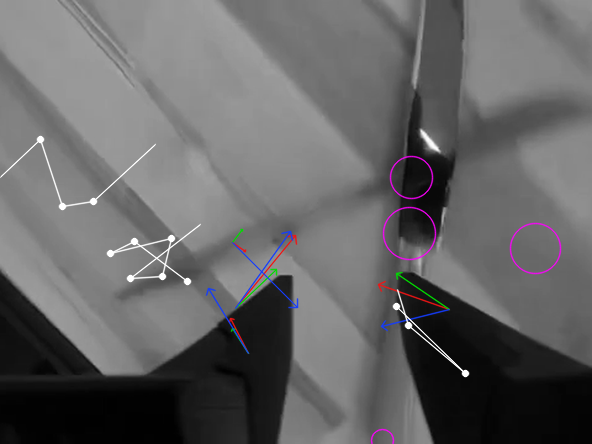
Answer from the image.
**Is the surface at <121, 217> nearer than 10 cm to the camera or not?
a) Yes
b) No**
b)

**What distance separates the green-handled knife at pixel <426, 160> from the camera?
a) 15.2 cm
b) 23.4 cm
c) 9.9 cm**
a)

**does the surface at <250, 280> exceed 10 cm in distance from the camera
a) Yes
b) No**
a)

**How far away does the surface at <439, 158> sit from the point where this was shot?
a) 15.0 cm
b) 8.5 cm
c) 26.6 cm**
a)

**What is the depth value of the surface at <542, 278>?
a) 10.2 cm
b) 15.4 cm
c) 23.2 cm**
b)

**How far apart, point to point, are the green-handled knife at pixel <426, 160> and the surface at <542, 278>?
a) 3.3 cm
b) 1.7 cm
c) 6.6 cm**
c)

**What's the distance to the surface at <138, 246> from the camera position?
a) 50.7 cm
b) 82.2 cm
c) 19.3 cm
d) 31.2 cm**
c)

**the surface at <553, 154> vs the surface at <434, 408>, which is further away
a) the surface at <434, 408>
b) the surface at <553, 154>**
b)

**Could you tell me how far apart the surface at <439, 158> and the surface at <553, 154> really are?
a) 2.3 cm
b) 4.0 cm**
b)

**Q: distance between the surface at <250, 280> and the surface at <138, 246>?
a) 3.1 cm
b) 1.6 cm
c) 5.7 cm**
c)

